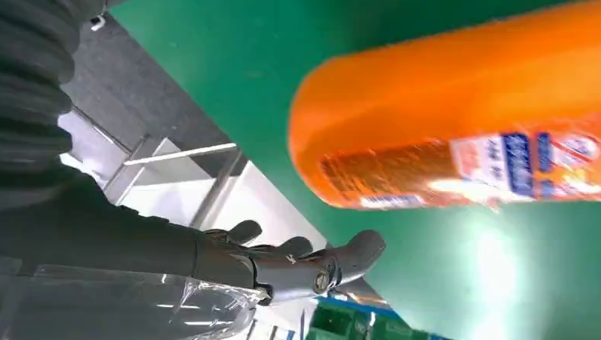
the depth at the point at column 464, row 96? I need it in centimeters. 12.4 centimeters
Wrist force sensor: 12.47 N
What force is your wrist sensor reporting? My wrist sensor is reporting a force of 12.47 N.
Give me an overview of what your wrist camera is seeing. A large orange container, probably a bottle, fills the right side of the view over a shiny green surface. A dark mechanical hand with its fingers extended reaches in from the left, with clear plastic around part of it. Beyond the edge of the surface there are white panels and a grey floor.
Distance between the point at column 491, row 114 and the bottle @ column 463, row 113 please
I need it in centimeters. 0.9 centimeters
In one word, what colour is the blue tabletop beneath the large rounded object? Green
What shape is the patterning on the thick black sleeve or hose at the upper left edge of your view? Ridged, like stacked rings
